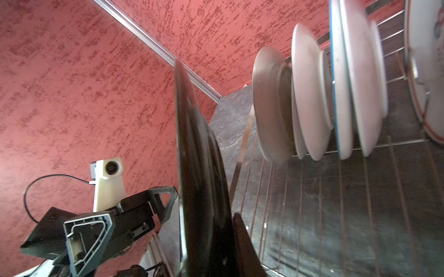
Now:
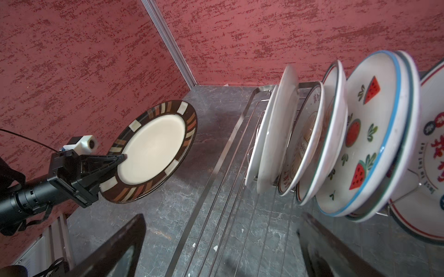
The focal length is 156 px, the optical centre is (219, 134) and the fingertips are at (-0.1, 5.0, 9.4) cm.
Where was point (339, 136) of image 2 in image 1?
[317, 85]
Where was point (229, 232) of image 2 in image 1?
[273, 209]
